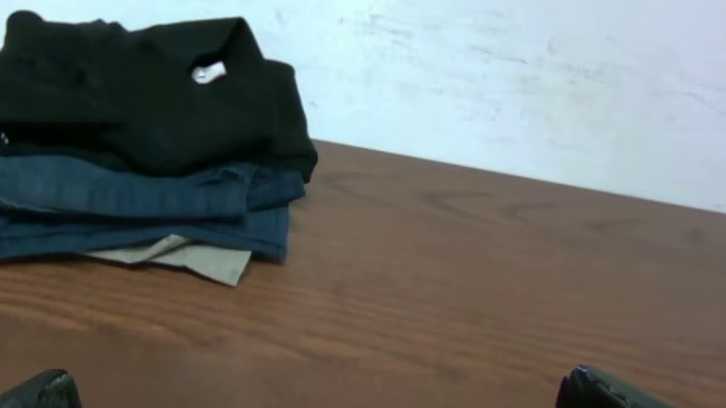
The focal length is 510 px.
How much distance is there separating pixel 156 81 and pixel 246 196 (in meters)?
0.11

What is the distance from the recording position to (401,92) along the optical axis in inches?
23.25

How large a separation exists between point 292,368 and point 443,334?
11.9cm

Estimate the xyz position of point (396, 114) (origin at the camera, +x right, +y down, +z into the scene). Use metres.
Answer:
(0.038, -0.105, 0.603)

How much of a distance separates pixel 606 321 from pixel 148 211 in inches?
14.61

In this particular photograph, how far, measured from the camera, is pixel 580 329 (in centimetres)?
41.5

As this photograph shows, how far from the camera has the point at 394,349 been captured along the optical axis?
0.34 meters

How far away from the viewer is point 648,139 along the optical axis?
2.121 ft

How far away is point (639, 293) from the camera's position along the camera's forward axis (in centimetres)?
48.5

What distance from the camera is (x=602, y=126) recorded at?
2.076 feet

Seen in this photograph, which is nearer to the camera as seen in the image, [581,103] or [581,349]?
[581,349]

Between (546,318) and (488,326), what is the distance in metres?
0.06

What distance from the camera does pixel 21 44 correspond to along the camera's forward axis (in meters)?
0.36

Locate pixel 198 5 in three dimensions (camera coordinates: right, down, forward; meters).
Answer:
(-0.175, -0.211, 0.529)

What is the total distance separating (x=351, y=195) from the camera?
514 mm

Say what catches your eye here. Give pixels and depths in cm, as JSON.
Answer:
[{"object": "dark blue garment", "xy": [114, 200], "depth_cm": 31.4}]

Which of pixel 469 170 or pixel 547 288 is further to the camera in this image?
pixel 469 170

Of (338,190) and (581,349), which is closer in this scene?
(581,349)
